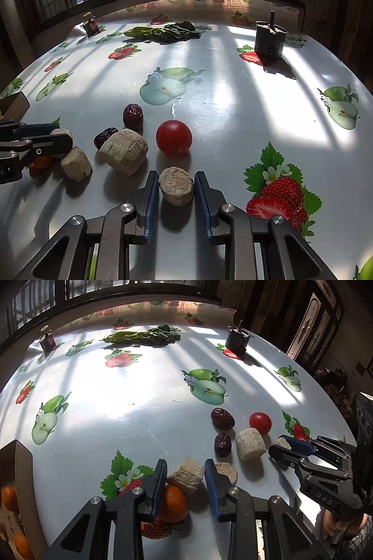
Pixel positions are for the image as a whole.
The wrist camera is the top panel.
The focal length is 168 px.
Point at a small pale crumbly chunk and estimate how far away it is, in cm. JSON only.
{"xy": [176, 190], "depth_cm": 10.3}
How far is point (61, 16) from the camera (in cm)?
115.3
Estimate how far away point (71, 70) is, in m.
0.31
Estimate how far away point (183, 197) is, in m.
0.10
